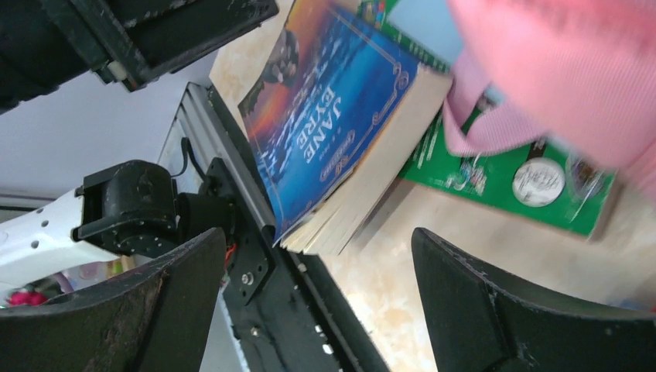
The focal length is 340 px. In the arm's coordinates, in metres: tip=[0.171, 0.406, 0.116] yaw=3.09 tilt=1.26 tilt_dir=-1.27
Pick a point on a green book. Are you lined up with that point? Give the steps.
Green book: pixel (531, 181)
Going straight down, the gripper lands at: (439, 245)
Offset right in the picture ≈ 0.065 m
Offset up in the picture ≈ 0.027 m
Picture right, in the arm's axes = (cos(yaw), sin(yaw)) = (cos(3.09), sin(3.09)) = (-0.999, 0.052)
Picture up, in the arm's axes = (-sin(yaw), cos(yaw)) = (-0.052, -0.999)
Move = offset right * picture right + offset up * picture up = 0.065 * (-0.999, 0.052) + 0.027 * (-0.052, -0.999) = (-0.066, -0.024) m
Goal = tip + move = (0.171, 0.406) + (-0.066, -0.024) = (0.105, 0.382) m
Distance to move = sqrt((-0.066)^2 + (-0.024)^2) = 0.070 m
Lined up (within 0.02 m)? 0.070 >= 0.02, so no
